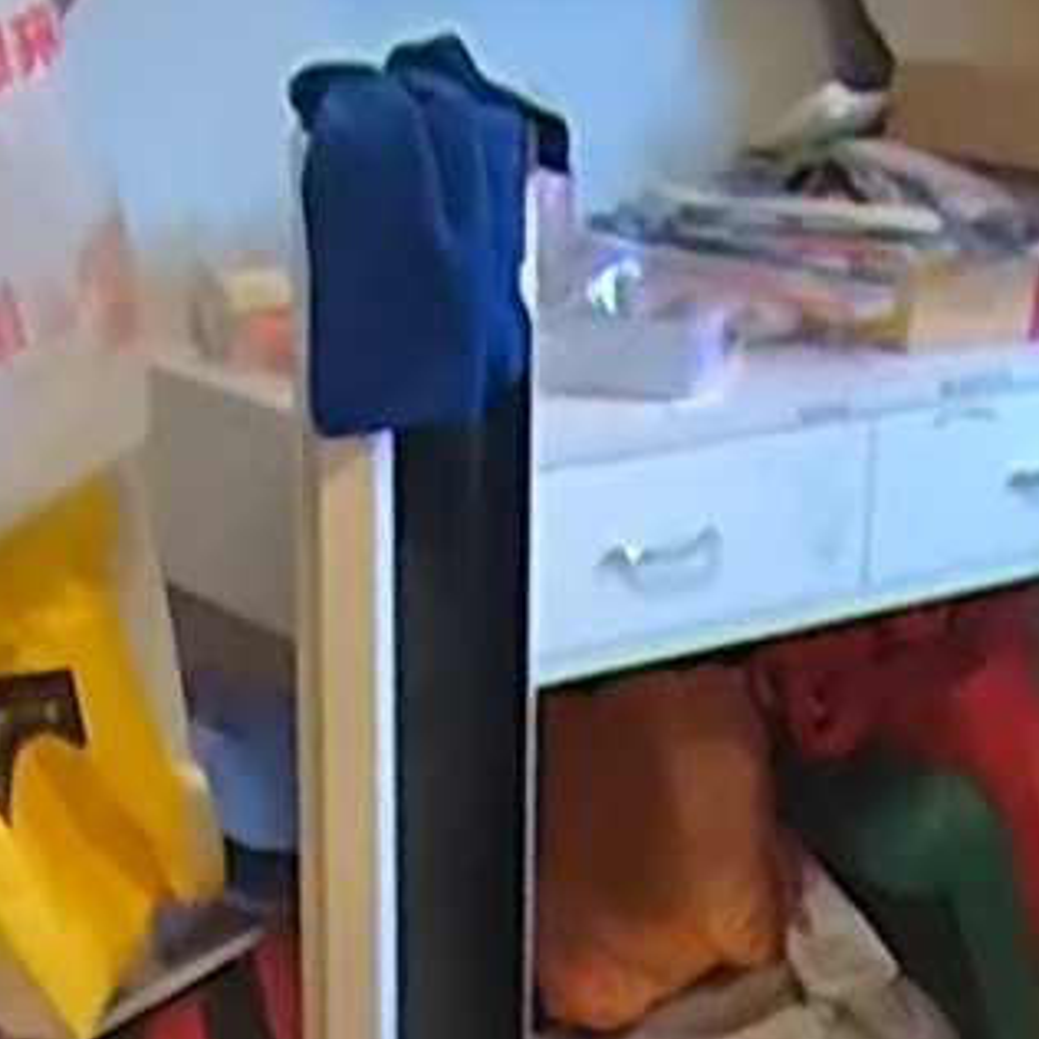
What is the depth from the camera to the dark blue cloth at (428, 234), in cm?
143.3
